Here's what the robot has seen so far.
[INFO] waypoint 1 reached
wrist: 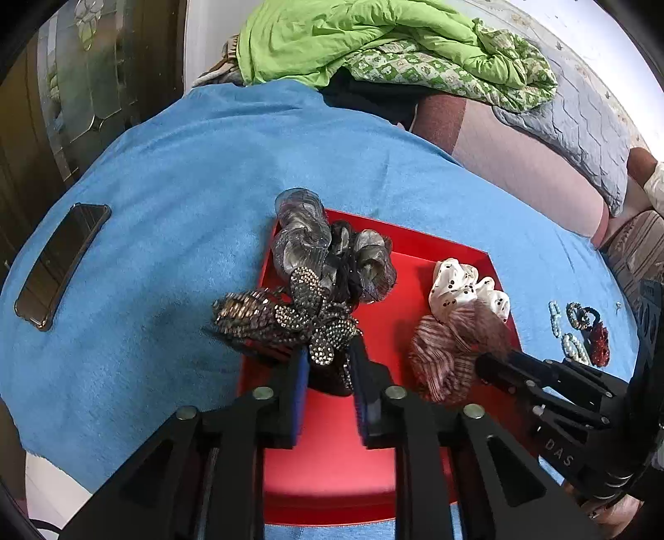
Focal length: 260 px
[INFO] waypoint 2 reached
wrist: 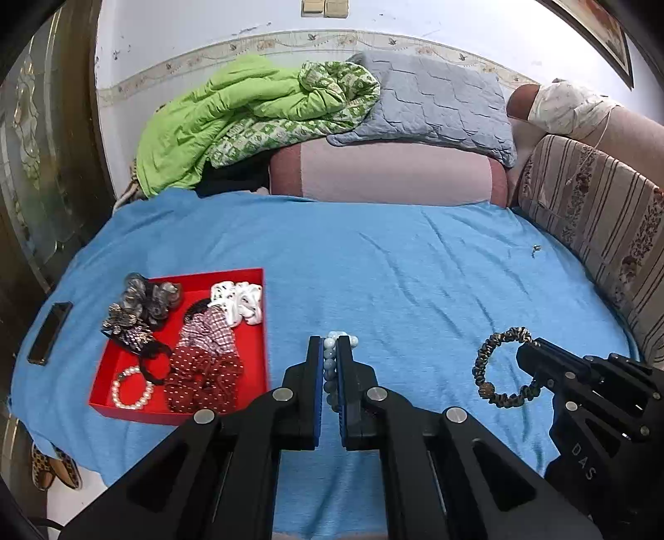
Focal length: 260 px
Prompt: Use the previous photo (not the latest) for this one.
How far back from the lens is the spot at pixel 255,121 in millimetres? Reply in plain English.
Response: Depth: 366 mm.

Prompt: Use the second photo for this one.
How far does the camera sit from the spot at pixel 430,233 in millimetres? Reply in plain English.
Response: 560 mm.

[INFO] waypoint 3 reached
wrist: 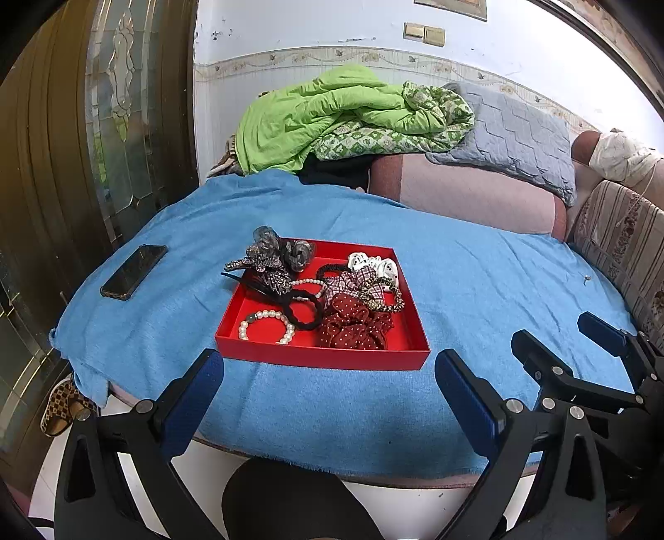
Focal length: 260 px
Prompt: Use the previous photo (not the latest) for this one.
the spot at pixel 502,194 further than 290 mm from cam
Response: Yep

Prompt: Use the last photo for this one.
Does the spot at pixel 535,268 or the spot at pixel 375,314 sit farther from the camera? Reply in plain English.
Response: Looks like the spot at pixel 535,268.

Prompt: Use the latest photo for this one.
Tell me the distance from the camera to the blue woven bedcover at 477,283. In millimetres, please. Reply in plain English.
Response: About 438 mm from the camera.

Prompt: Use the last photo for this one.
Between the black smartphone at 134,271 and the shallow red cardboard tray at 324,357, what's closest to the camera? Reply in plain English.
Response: The shallow red cardboard tray, I think.

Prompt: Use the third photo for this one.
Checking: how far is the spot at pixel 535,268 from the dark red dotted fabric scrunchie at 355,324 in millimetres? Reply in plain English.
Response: Roughly 540 mm.

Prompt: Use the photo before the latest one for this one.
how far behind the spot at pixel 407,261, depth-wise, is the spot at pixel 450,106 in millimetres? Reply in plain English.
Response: Around 145 mm, I think.

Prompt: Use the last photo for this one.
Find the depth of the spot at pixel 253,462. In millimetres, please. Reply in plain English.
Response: It's about 202 mm away.

